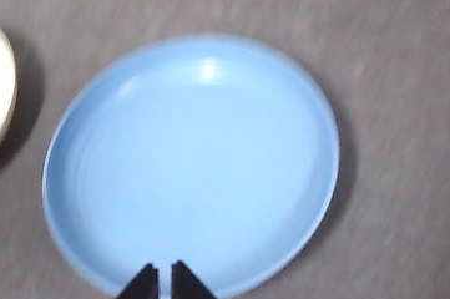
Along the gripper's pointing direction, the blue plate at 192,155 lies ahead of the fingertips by 27 cm.
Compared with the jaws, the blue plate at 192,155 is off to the right.
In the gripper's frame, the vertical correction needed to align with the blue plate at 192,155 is 8 cm down.
